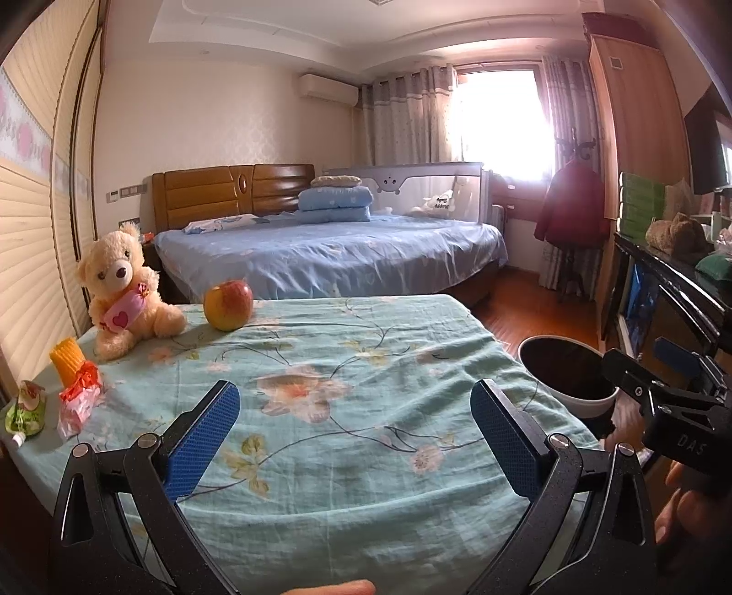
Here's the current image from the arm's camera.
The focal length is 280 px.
* **depth difference (the surface at (255, 120) farther than the surface at (409, 270)):** 1.39 metres
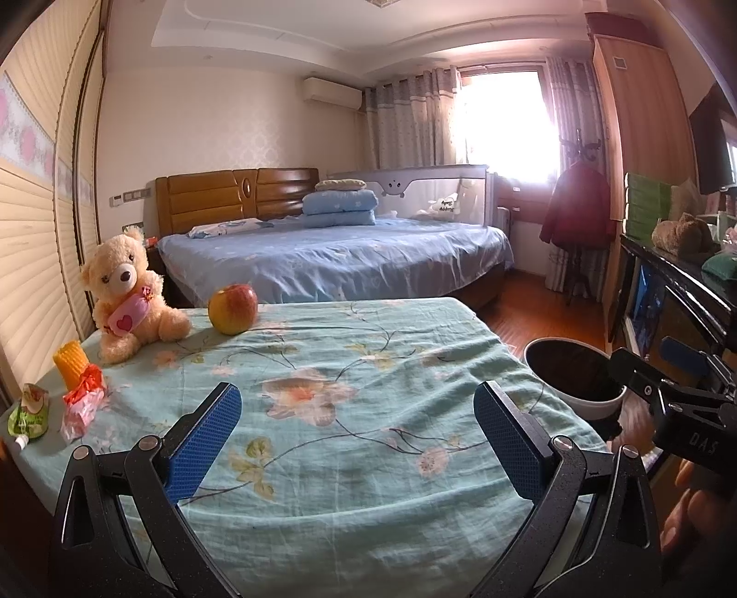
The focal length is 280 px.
* **depth difference (the surface at (342, 144) farther than the surface at (530, 194)):** 0.99 metres
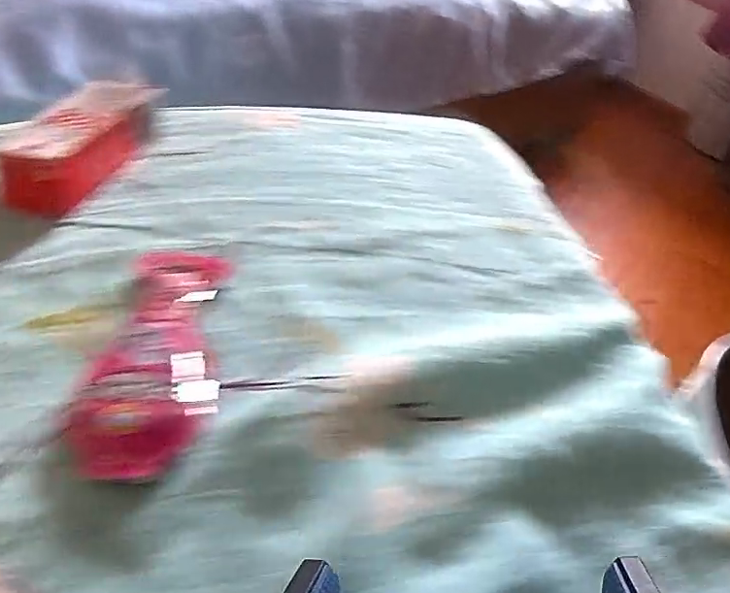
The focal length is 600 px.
* **depth difference (the surface at (526, 103) farther than the surface at (422, 543)):** 1.10 metres
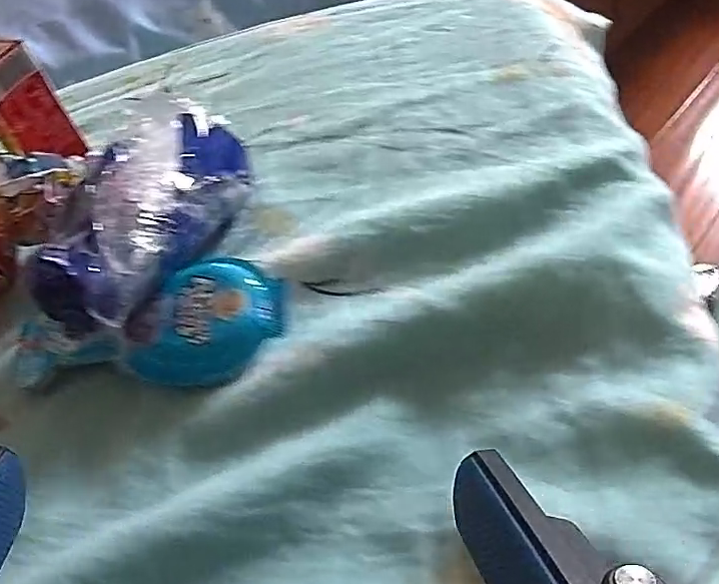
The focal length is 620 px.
* **depth difference (the surface at (445, 169) farther than the surface at (396, 323)):** 0.05 metres
